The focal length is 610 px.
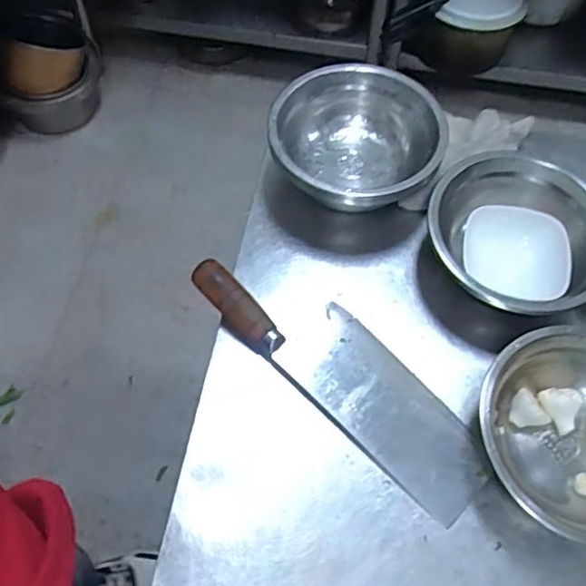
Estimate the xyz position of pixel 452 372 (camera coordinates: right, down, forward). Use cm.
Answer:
(14.7, 7.3, 56.1)

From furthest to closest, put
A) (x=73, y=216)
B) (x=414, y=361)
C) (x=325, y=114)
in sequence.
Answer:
(x=73, y=216)
(x=325, y=114)
(x=414, y=361)

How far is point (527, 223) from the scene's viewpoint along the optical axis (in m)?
0.589

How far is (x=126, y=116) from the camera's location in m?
1.790

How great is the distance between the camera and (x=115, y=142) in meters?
1.753

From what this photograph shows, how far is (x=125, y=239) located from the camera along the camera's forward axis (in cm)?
163.2

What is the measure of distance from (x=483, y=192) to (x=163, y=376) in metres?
0.954

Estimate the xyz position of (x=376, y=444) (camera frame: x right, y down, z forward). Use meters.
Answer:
(0.072, 0.129, 0.517)

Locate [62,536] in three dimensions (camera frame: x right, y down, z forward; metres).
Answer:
(-0.140, 0.148, 0.369)

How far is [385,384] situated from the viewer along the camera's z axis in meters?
0.544

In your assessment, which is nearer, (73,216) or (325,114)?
(325,114)

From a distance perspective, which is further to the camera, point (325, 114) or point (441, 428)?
point (325, 114)

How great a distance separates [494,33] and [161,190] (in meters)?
0.985

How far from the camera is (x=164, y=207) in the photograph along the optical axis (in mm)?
1682

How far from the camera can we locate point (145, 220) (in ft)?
5.457

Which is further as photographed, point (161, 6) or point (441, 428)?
point (161, 6)

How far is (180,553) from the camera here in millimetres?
479

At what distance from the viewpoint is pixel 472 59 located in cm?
166.0

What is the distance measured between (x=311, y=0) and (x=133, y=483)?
1429mm

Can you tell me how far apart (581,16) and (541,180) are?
5.224 feet

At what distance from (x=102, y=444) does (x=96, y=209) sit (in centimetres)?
67.0

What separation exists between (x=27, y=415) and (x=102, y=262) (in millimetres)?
439

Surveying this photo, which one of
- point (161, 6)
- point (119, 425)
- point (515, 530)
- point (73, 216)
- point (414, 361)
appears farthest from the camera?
point (161, 6)
